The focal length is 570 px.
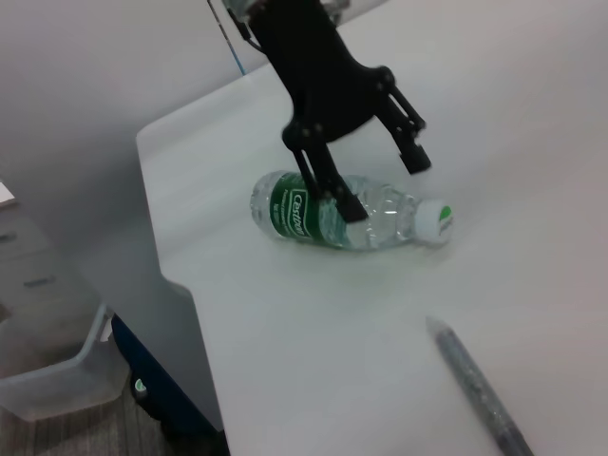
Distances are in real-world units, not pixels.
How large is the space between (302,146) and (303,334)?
0.143 metres

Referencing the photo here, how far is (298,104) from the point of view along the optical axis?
39.1cm

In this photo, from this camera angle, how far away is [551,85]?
0.568 metres

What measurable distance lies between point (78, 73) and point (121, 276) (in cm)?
36.6

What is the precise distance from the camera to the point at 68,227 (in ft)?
3.041

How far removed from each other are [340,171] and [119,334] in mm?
735

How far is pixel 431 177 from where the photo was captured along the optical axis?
52.6cm

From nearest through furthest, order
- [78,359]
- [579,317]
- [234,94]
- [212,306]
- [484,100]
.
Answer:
[579,317] < [212,306] < [484,100] < [234,94] < [78,359]

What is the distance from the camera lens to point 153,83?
0.844 metres

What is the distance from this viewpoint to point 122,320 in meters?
1.074

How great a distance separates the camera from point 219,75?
87.5 centimetres

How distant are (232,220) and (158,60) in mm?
360

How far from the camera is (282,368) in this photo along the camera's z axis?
0.419 meters

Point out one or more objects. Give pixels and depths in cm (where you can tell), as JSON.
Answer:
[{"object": "clear plastic bin", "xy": [57, 375]}, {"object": "grey floor", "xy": [85, 432], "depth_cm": 156.5}]

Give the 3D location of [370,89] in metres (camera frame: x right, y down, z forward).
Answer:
(0.041, -0.094, 0.387)

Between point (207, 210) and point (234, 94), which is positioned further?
point (234, 94)

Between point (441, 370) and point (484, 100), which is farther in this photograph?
point (484, 100)

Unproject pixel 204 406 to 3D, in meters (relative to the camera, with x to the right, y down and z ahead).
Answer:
(-0.234, 0.391, 1.281)
